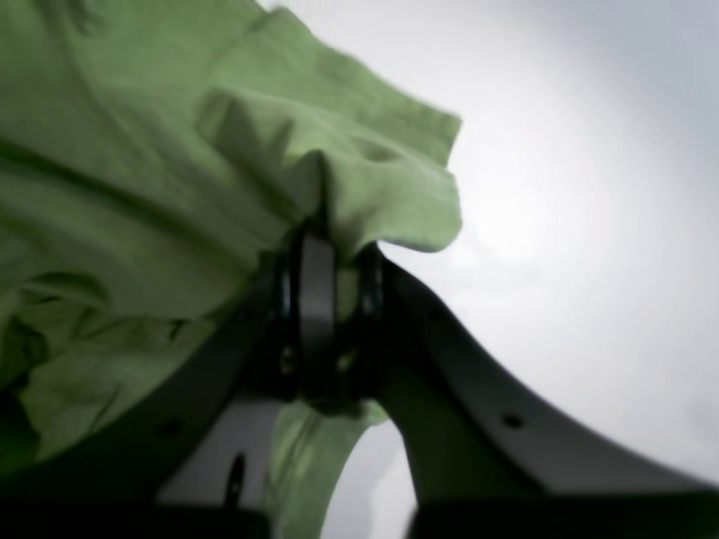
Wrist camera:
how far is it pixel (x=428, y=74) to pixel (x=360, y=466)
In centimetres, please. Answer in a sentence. My estimate is 21.1 cm.
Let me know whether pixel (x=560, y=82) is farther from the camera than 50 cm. nope
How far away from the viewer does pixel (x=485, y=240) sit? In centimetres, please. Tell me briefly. Looks like 23.2 cm.
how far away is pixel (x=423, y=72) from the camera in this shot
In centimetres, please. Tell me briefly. Somewhere near 21.6 cm.
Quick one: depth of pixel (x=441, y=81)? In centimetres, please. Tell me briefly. 21.9 cm or so.
